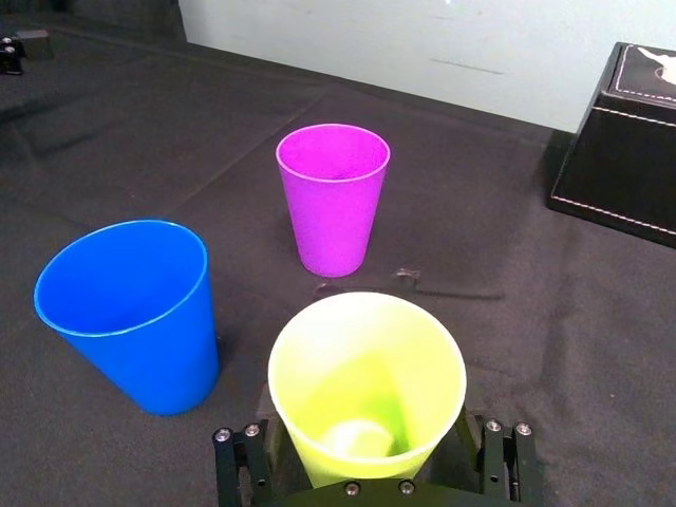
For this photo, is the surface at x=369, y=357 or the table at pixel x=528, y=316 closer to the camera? The nearer one is the surface at x=369, y=357.
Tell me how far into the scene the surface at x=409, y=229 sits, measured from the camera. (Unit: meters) About 0.313 meters from the camera.
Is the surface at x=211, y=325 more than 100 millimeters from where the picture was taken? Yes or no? Yes.
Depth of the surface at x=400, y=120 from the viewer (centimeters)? About 43.9 centimeters from the camera.
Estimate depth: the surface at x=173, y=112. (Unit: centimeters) Roughly 44.2 centimeters.
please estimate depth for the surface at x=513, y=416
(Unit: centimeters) It's 20.9 centimeters away.
